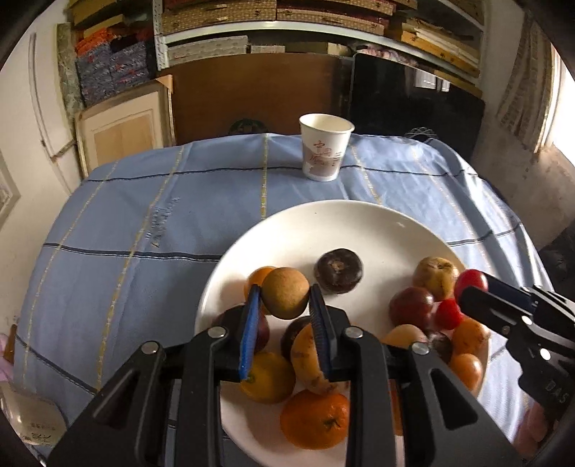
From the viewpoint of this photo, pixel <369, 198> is 28.7 cm away.
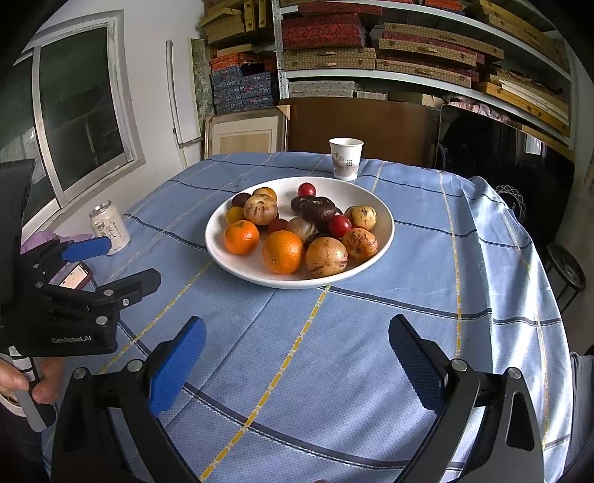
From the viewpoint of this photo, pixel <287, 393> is 16.7 cm away.
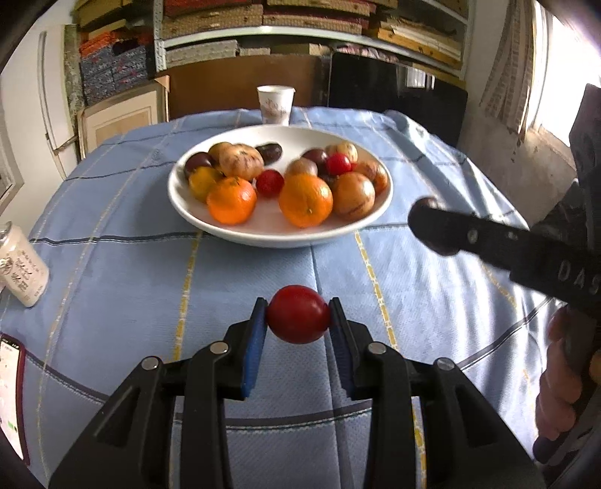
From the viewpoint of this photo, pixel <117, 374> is 11.5 cm away.
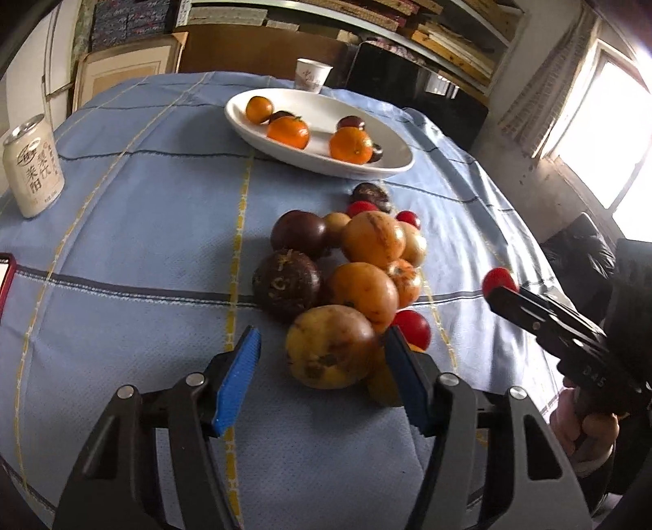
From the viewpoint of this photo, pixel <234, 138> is 25.8 cm away.
